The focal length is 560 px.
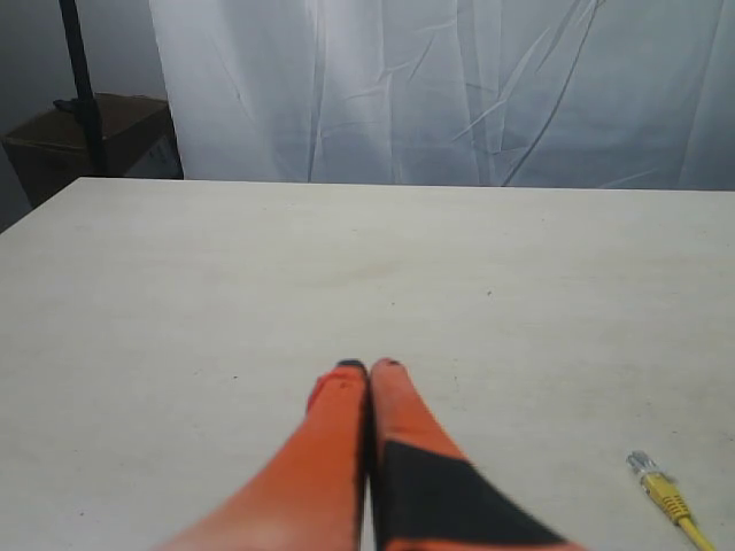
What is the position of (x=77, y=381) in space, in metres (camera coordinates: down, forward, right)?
(0.093, 0.403, -0.203)

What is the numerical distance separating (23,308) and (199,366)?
18.2 cm

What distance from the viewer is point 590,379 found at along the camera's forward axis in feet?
1.31

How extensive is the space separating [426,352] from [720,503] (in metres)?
0.20

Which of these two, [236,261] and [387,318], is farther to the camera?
[236,261]

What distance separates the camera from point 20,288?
0.51m

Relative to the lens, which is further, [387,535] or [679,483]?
[679,483]

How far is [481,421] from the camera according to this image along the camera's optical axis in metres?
0.37

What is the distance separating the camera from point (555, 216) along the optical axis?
62.4 cm

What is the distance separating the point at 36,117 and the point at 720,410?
971 mm

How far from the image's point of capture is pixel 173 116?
79.7cm

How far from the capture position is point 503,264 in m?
0.54

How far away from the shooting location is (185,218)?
0.63m

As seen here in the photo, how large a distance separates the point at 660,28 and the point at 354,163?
17.13 inches

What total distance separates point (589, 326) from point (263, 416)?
263 millimetres

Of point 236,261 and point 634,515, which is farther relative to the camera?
point 236,261

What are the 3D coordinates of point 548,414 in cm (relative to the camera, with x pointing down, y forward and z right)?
(10.8, 37.2, 12.0)

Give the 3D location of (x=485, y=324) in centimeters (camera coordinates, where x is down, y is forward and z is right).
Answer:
(6.0, 45.7, 9.7)

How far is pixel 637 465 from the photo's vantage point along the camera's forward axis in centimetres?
33.7

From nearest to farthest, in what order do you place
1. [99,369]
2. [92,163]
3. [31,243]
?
[99,369] < [31,243] < [92,163]

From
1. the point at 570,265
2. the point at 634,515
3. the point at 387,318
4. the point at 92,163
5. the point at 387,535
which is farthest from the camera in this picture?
the point at 92,163

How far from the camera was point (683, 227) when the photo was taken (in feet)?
1.97

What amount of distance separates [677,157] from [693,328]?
43.8 cm
